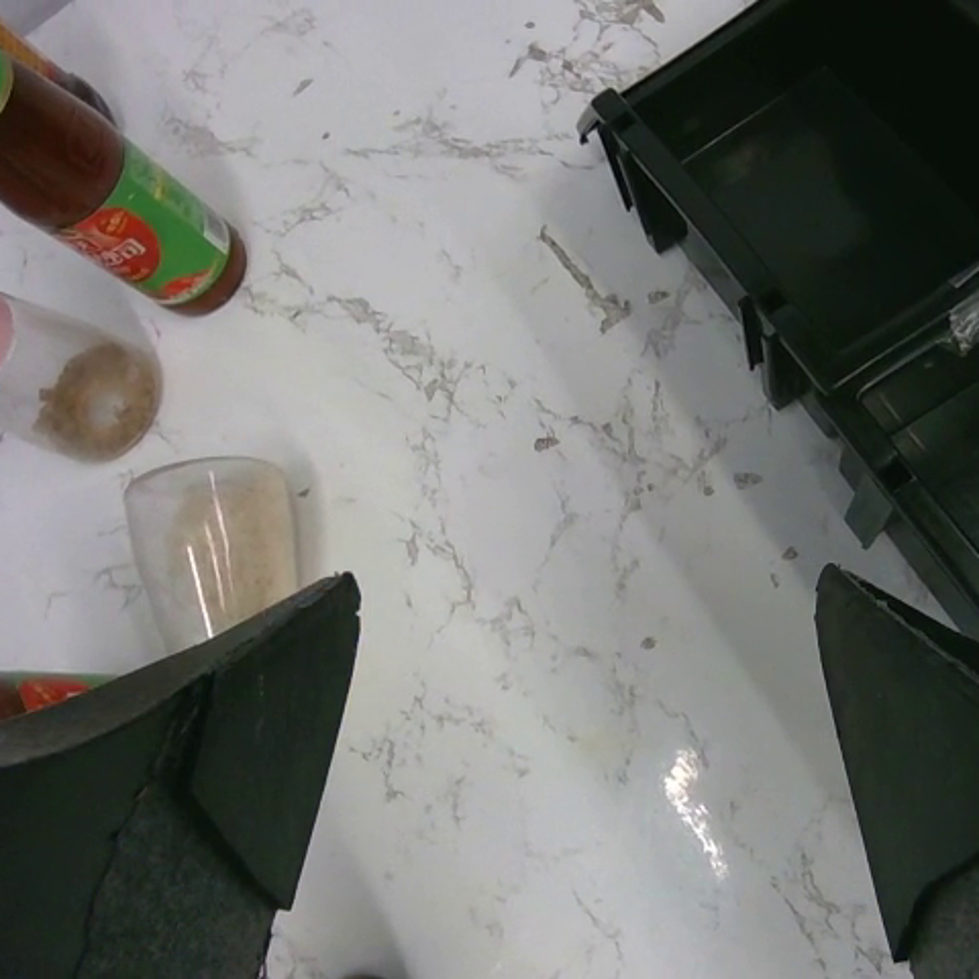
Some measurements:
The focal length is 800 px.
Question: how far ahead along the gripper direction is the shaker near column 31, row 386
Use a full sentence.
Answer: In the pointing direction, the distance still to close between the jaws and the shaker near column 31, row 386 is 16.9 cm.

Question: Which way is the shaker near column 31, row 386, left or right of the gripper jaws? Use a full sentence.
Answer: With the gripper as reference, the shaker near column 31, row 386 sits to the left.

